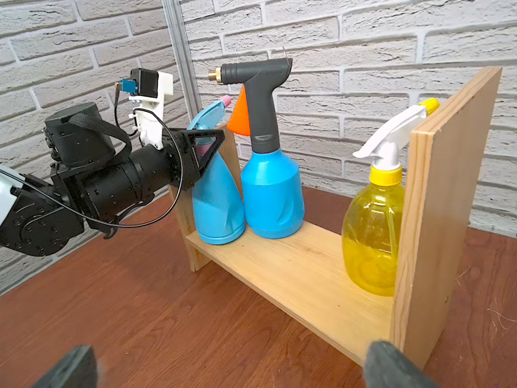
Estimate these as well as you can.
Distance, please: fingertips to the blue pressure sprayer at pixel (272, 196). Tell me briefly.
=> The blue pressure sprayer at pixel (272, 196) is 0.350 m away.
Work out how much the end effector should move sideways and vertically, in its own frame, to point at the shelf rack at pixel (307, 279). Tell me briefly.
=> Shift 0.096 m to the right and 0.190 m down.
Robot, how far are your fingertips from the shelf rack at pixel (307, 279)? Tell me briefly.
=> 0.326 m from the fingertips.
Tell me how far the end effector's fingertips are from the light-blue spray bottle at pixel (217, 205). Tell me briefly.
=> Close to 0.368 m.
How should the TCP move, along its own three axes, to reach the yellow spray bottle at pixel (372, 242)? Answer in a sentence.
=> Shift 0.155 m to the right, 0.112 m down and 0.217 m forward.
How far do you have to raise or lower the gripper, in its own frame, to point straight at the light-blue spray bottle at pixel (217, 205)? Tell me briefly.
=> You'd move 0.137 m down.
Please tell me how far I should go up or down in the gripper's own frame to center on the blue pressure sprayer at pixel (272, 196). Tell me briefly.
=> Go 0.115 m down.
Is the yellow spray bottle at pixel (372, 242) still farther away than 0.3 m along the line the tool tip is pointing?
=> No
